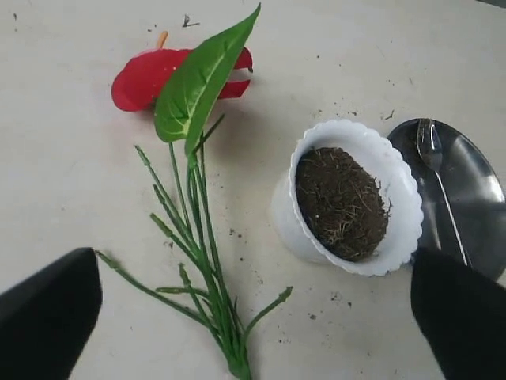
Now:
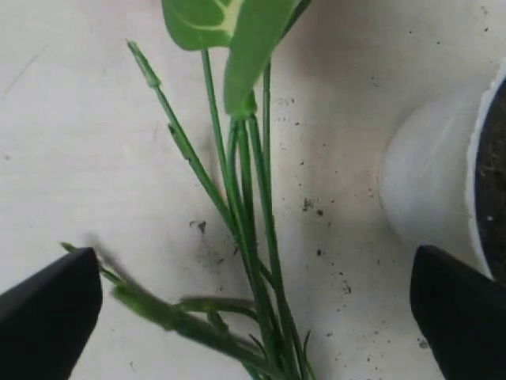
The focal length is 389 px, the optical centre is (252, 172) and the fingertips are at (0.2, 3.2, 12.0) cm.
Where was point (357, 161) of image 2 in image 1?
[258, 206]
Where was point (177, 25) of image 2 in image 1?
[161, 132]
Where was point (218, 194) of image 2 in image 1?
[180, 222]
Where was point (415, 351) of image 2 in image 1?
[307, 321]
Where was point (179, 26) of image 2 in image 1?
[162, 132]
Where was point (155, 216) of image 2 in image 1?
[144, 239]
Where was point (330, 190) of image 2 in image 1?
[244, 223]
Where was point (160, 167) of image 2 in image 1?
[147, 212]
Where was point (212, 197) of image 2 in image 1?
[177, 226]
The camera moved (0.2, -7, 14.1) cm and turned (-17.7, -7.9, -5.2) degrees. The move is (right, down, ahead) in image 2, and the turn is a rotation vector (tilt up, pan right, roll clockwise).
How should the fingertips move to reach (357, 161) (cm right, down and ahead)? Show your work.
Same point in image 1: (258, 206)
Lens distortion: small
Corrected for the turn = (258, 206) rotated by (17.7, 7.9, 5.2) degrees = (316, 87)
Shift in y = 87 - 161 = -74 px
Pixels from centre = 87 - 172 = -85 px
Depth = (focal length · move down - pixels from centre · move ahead) / shift = (389 · (-7) - (-85) · 14.1) / (-74) = (-2723 - (-1198.5)) / (-74) = -1524.5 / (-74) = 20.6 cm
Right of the camera = (x - centre x) · depth / focal length = (357 - 252) · 20.6 / 389 = 5.6 cm
Down from the camera = (y - centre y) · depth / focal length = (161 - 172) · 20.6 / 389 = -0.6 cm
From the fingertips = (right, down, depth) - fingertips = (5.6, -0.6, 20.6) - (0.2, 3.2, 12.0) = (5.4, -3.8, 8.6) cm
Would the fingertips close on that exact spot? no
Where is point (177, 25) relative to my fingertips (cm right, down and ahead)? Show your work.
Same point in image 1: (161, 132)
Lens distortion: small
Corrected for the turn = (161, 132) rotated by (17.7, 7.9, 5.2) degrees = (221, -2)
Shift in x = 221 - 177 = 44 px
Pixels from centre = 221 - 252 = -31 px
Depth = (focal length · move right - pixels from centre · move ahead) / shift = (389 · 0.2 - (-31) · 14.1) / 44 = (77.8 - (-437.1)) / 44 = 514.9 / 44 = 11.7 cm
Right of the camera = (x - centre x) · depth / focal length = (177 - 252) · 11.7 / 389 = -2.3 cm
Down from the camera = (y - centre y) · depth / focal length = (25 - 172) · 11.7 / 389 = -4.4 cm
From the fingertips = (right, down, depth) - fingertips = (-2.3, -4.4, 11.7) - (0.2, 3.2, 12.0) = (-2.5, -7.6, -0.3) cm
Would the fingertips close on that exact spot? no
